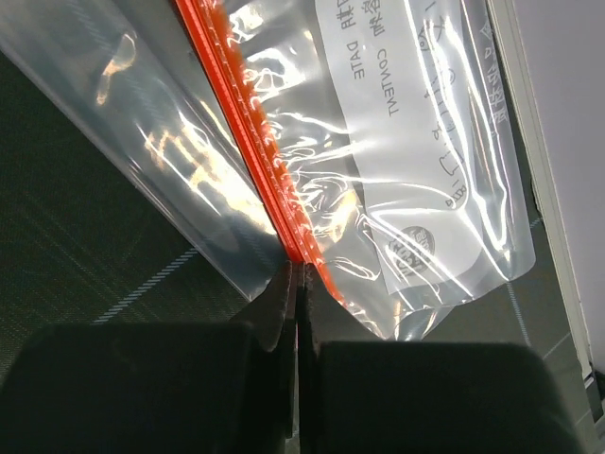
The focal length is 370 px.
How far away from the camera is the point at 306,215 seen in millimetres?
151

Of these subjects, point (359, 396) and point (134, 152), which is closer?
point (359, 396)

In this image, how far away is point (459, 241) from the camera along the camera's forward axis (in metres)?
0.188

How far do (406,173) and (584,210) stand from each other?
131 millimetres

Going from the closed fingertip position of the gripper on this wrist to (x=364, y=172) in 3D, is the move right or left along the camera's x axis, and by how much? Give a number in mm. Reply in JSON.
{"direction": "right", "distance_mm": 28}

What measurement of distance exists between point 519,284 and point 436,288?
0.071 metres

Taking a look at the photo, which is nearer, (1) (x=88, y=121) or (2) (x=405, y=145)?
(1) (x=88, y=121)

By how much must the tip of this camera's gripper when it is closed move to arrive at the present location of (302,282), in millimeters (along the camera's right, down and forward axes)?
(2, 1, -22)

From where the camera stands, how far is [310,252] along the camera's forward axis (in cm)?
15.6

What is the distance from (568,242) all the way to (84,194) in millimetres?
260

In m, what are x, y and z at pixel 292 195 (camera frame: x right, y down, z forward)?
(-0.004, -0.012, 0.146)

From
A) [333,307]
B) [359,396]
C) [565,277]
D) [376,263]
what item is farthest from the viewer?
[565,277]

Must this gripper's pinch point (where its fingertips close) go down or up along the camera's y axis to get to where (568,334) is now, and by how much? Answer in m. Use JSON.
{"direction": "down", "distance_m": 0.060}

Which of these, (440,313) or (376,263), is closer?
(376,263)

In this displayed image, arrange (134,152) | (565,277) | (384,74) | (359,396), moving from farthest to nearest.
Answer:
1. (565,277)
2. (384,74)
3. (134,152)
4. (359,396)

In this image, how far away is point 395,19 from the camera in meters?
0.147

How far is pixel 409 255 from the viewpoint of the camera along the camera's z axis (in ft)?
0.578

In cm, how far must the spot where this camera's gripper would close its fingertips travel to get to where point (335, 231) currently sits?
2.4

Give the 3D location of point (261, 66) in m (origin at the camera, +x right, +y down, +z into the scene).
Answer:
(-0.015, -0.057, 0.131)

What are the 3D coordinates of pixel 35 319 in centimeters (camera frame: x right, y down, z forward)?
(-9.0, 3.1, 12.2)

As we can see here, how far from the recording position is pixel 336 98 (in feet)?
0.477

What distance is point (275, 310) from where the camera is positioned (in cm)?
9.6

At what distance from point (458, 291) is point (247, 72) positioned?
0.153 m

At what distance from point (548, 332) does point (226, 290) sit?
0.758 ft

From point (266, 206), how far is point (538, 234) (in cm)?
17.0

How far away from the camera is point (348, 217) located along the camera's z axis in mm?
159

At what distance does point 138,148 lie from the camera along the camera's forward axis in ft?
0.396
